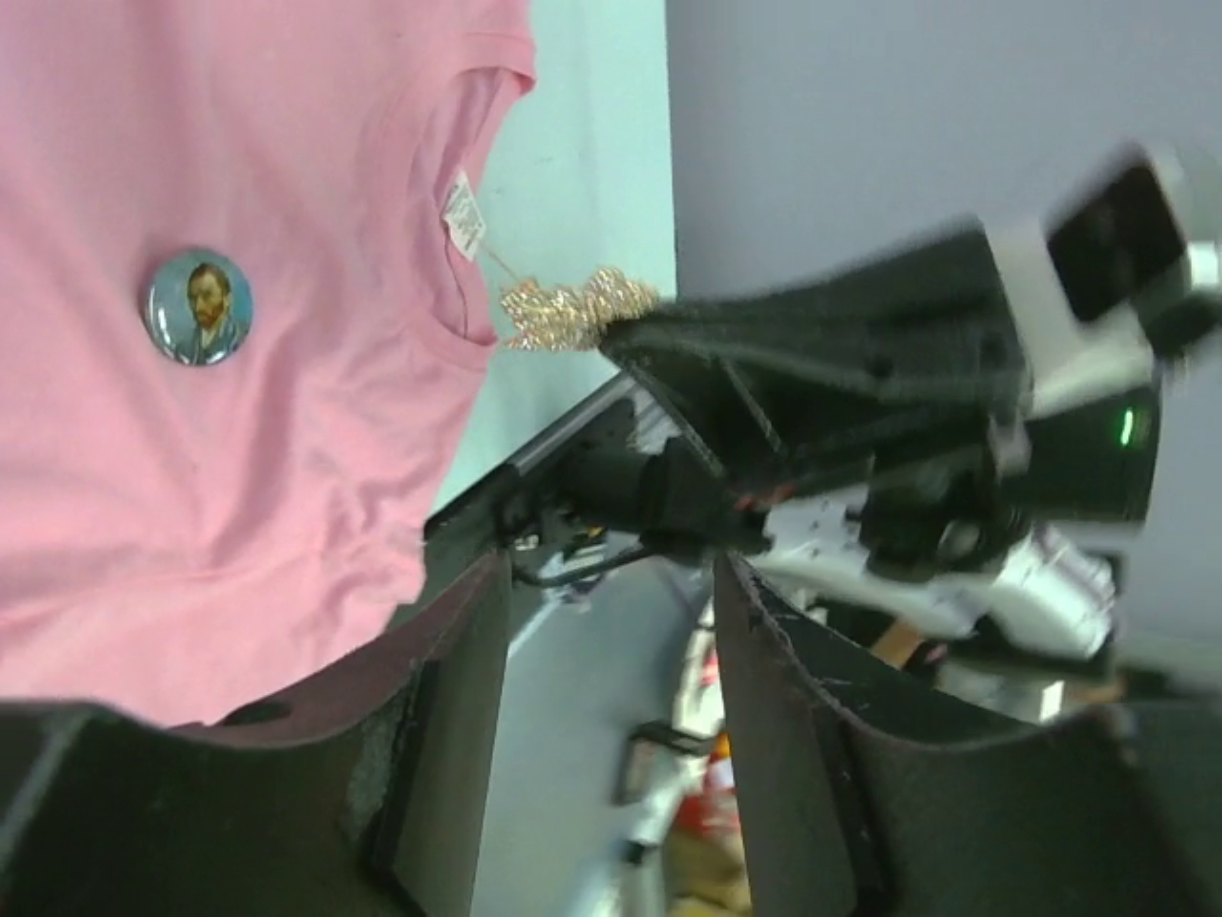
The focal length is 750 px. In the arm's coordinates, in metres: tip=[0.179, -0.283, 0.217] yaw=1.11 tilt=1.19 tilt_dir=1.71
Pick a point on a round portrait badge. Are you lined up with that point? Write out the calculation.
Round portrait badge: pixel (197, 306)
Where the gripper would land if lowered straight down: (29, 431)
Offset right in the picture ≈ 0.062 m
Offset up in the picture ≈ 0.032 m
Picture right, in the arm's axes = (cos(yaw), sin(yaw)) = (cos(1.11), sin(1.11)) = (0.445, 0.896)
Picture up, in the arm's axes = (-sin(yaw), cos(yaw)) = (-0.896, 0.445)
Move = offset right × picture right + offset up × picture up = 0.062 × (0.445, 0.896) + 0.032 × (-0.896, 0.445) = (-0.001, 0.070) m
Target = tip + move = (0.179, -0.283) + (-0.001, 0.070) = (0.178, -0.213) m
Length of the move = √((-0.001)² + 0.070²) = 0.070 m
Lined up (within 0.02 m)? 0.070 ≥ 0.02, so no
